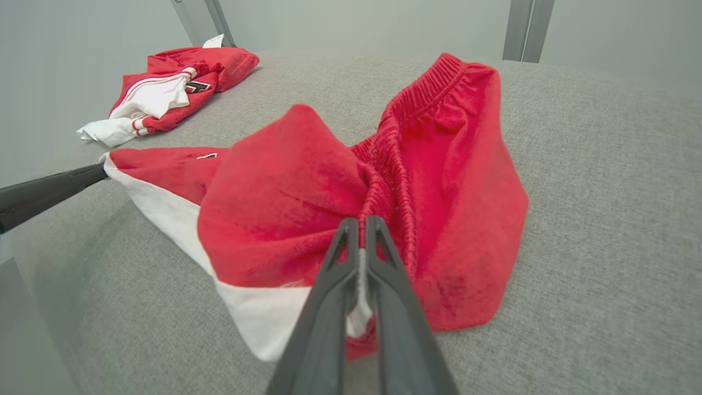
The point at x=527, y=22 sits 22 inches from the camera.
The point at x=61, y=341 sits 8 inches from the camera.
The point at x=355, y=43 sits 32 inches from the camera.
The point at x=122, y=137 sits 13 inches from the camera.
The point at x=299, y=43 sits 36 inches from the camera.
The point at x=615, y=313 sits 5 inches from the camera.
